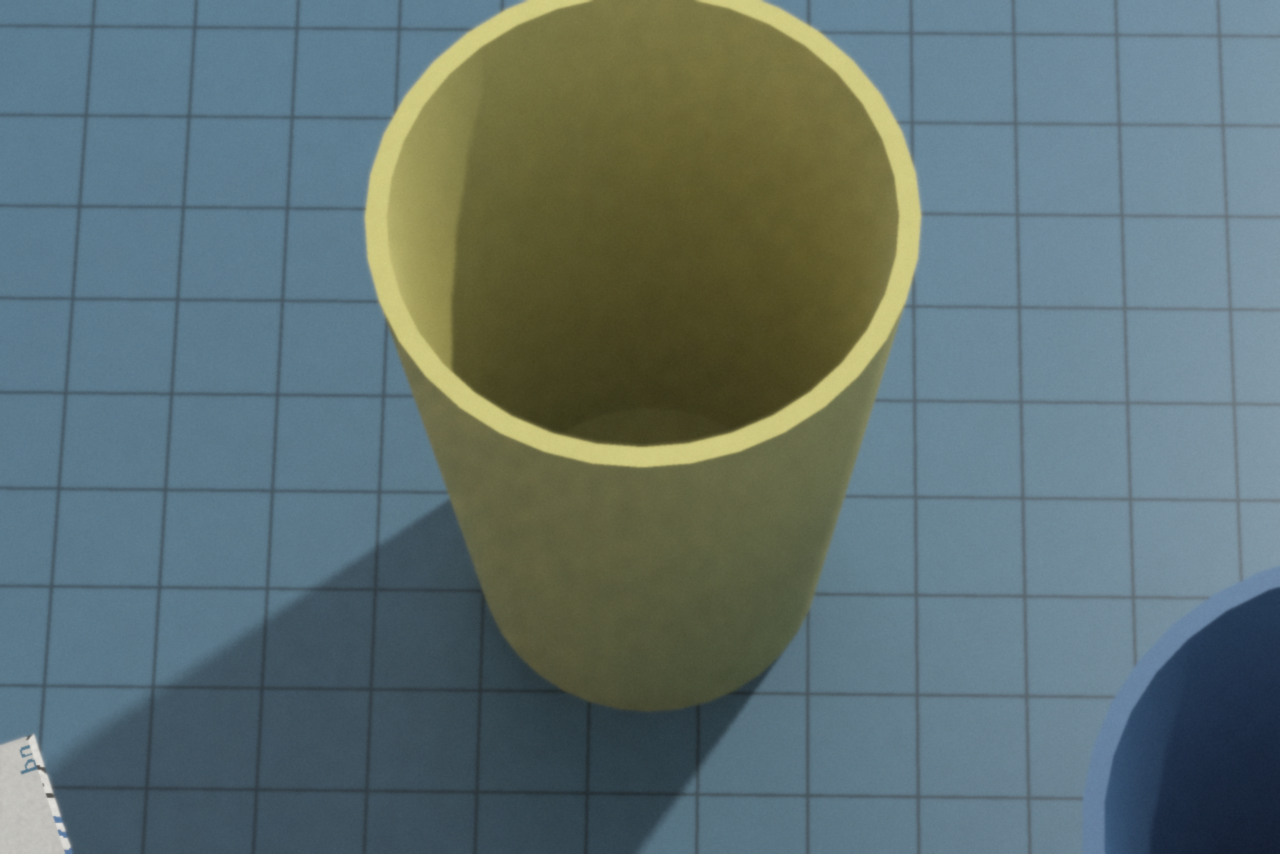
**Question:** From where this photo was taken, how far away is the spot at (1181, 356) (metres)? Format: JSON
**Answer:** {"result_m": 0.815}

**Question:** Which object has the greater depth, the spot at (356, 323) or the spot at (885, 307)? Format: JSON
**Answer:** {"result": "spot at (356, 323)"}

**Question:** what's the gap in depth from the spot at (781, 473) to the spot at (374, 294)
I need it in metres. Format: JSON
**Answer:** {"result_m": 0.121}

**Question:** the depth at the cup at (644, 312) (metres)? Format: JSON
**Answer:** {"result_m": 0.783}

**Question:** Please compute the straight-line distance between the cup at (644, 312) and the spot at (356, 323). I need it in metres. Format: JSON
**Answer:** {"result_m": 0.059}

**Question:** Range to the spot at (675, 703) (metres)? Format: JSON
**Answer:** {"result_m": 0.785}

